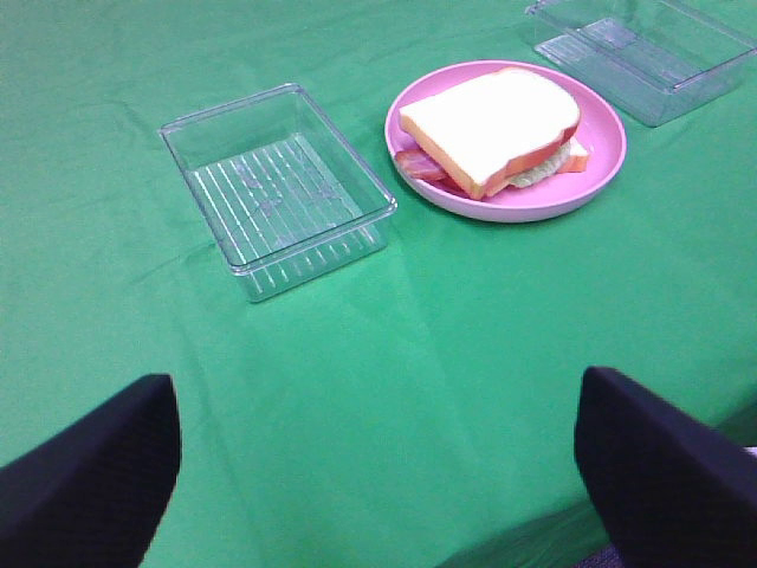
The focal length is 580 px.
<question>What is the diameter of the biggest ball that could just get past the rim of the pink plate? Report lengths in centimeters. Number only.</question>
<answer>19.3</answer>
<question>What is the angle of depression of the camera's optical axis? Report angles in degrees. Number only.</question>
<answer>52</answer>
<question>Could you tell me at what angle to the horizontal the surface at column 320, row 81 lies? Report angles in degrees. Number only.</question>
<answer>0</answer>
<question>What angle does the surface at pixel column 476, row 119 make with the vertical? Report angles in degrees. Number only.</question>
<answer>88</answer>
